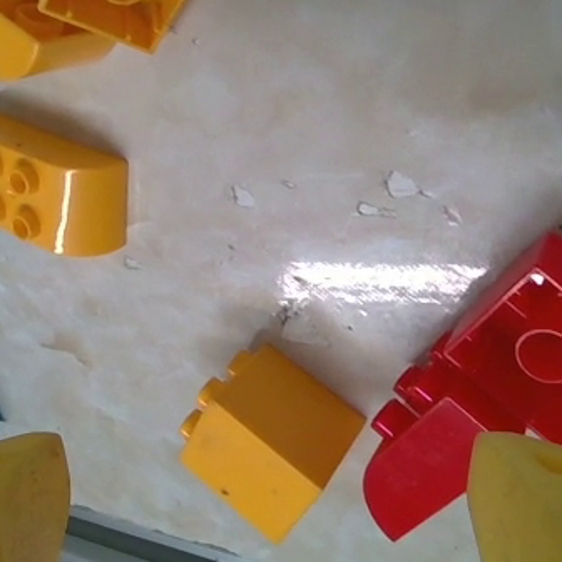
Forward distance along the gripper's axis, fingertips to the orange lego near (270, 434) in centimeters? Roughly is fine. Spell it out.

seven centimetres

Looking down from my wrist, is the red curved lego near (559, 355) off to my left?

no

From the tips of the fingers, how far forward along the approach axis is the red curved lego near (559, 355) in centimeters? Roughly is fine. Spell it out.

four centimetres

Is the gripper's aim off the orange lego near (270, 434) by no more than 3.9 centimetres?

no

